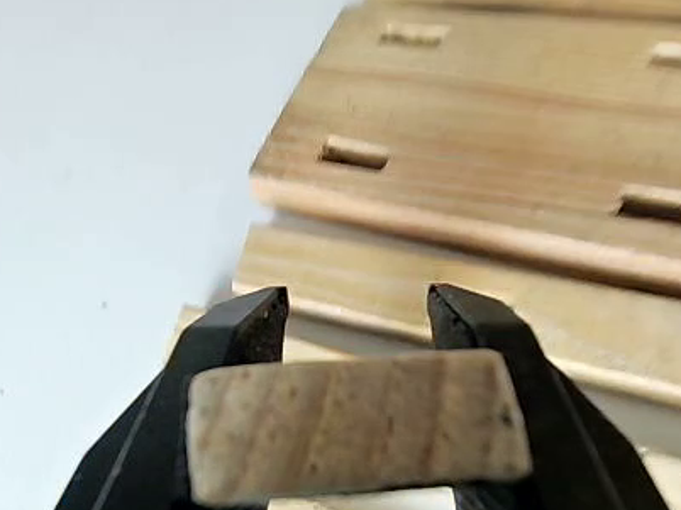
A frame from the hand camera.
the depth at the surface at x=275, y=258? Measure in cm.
It's 23.1 cm away.
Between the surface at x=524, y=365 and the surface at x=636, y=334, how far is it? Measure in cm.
My estimate is 13.9 cm.
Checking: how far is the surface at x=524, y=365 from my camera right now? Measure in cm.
The surface at x=524, y=365 sits about 6.9 cm away.
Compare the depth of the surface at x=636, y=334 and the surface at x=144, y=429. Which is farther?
The surface at x=636, y=334.
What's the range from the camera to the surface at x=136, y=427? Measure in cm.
The depth is 6.2 cm.
